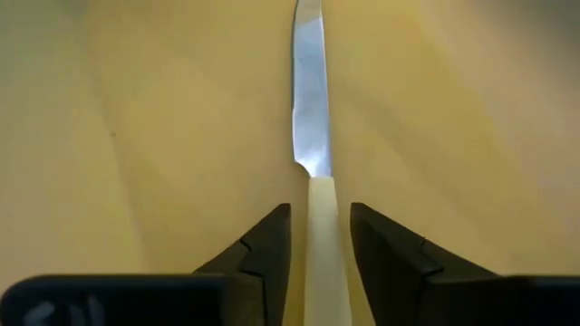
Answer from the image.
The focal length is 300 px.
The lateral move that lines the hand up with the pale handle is 4 millimetres to the right.
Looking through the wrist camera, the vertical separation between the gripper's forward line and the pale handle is 34 millimetres down.
